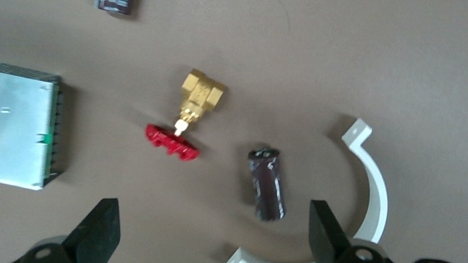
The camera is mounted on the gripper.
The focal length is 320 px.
Sorting detections by x descending, would the grey metal box at (11, 134) come after or before an object sitting exactly at the image centre? after
Which half of the frame is the worse place to drop a tool that must not touch the part of the grey metal box at (11, 134), right or left? left
